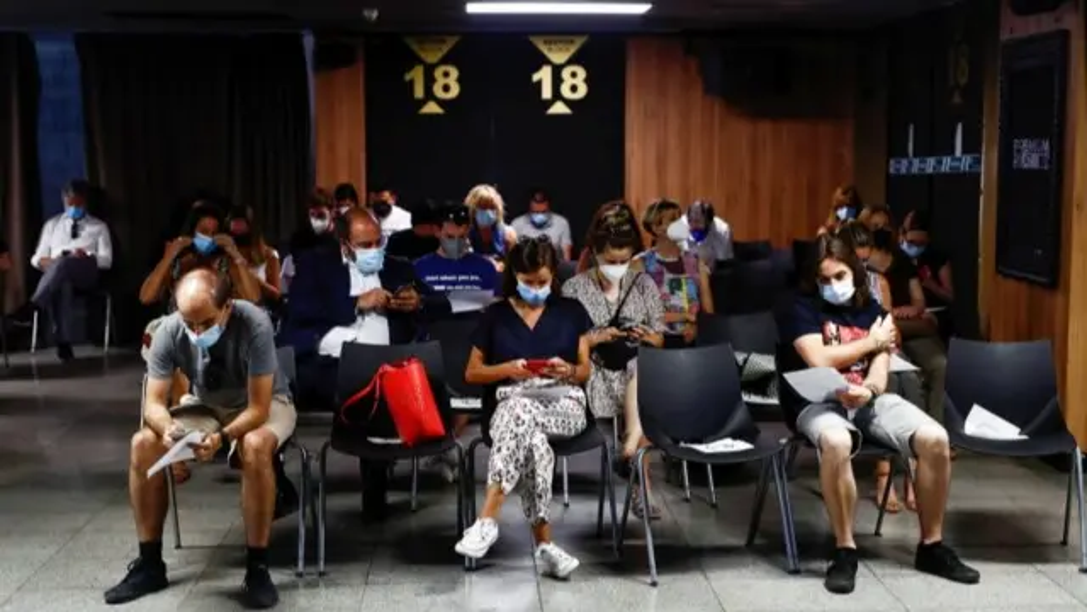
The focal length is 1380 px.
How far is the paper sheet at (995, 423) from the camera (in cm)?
564.8
